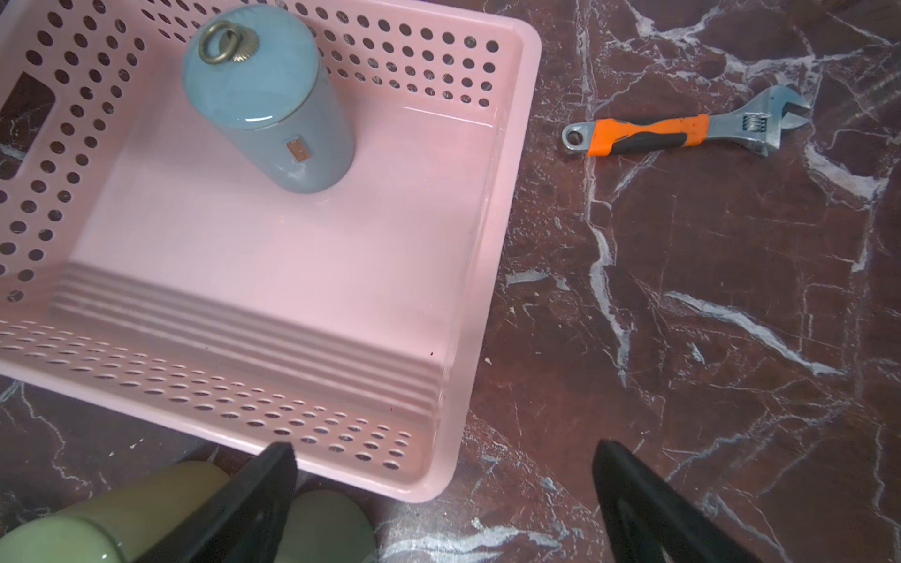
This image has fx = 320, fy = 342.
Work out how far the gripper fingertips are from the wrench seen at (752, 125). [cm] Roughly is fine. Leave out the unit.
Answer:
34
Operator check: the orange-and-black handle seen at (602, 137) left or right of TCP?
Answer:
right
How far must the end effector move forward until its tips are level with the basket seen at (242, 311) in cm? Roughly is fine. Leave out the unit.
Answer:
14
which way to nudge the arm for the basket seen at (242, 311), left or right
Answer:
left
From the tips of the fingers, how far forward along the approach axis is the orange-and-black handle seen at (602, 137) in cm? Roughly is fine. Leave out the unit.
Answer:
21
What up/down adjustment of the end effector, in its own frame, centers it on the orange-and-black handle seen at (602, 137) in cm? Roughly is fine. Leave out the unit. Use signs: + is down.
Answer:
-7
